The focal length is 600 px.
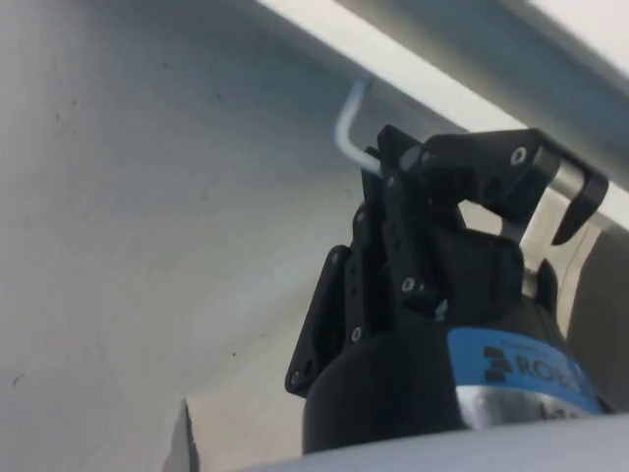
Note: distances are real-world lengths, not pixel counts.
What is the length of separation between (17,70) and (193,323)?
25.7 cm

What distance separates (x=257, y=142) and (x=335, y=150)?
0.231 feet

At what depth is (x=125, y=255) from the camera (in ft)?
1.731

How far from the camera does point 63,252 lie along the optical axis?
516mm

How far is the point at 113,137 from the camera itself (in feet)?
1.607

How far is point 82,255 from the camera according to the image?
52.0 centimetres

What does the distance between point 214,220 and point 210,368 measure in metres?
0.152

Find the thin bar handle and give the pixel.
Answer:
(343,128)

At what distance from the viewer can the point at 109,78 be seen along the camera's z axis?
18.62 inches

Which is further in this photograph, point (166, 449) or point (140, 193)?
point (166, 449)

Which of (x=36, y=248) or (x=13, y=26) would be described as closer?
(x=13, y=26)

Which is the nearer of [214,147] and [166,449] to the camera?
[214,147]

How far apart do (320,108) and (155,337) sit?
0.261m

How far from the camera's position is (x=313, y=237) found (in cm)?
55.9

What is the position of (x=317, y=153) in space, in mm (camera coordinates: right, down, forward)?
(1, -82, 531)

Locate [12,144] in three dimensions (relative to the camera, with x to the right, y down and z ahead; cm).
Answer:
(-24.0, -8.1, 47.6)

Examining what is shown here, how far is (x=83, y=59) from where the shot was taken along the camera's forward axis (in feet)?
1.523

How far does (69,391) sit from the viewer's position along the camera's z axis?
0.565 m
